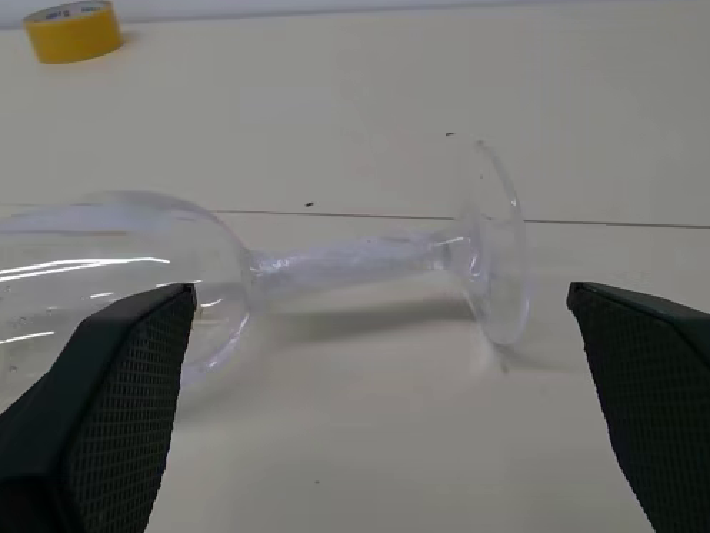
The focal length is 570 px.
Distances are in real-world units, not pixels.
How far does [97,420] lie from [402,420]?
129mm

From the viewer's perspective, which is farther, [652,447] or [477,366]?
[477,366]

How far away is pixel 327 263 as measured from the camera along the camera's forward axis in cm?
21.2

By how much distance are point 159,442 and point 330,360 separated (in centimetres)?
11.9

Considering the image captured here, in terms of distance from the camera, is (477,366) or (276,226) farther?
(276,226)

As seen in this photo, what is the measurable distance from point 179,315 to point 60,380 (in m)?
0.03

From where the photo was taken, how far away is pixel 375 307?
213 millimetres

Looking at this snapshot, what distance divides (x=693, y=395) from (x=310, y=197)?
237 mm

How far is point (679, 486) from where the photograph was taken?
75mm

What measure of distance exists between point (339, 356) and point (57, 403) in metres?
0.14

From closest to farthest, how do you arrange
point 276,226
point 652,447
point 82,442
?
point 82,442, point 652,447, point 276,226

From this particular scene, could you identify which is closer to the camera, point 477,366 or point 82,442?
point 82,442

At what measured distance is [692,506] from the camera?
2.84 inches

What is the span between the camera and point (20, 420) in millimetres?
59

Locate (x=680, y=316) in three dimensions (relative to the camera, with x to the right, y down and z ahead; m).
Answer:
(0.044, 0.007, 0.078)

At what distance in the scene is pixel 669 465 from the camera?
0.08 meters

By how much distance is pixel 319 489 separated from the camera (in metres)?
0.16

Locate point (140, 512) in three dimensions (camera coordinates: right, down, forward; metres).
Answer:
(-0.029, 0.033, 0.074)

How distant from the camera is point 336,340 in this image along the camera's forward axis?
0.668 feet

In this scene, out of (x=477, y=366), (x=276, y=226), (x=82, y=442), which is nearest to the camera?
(x=82, y=442)

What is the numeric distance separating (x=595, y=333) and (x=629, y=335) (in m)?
0.01

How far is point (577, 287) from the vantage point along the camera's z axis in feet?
0.34

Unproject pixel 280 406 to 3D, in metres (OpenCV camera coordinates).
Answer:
(-0.025, 0.046, 0.185)
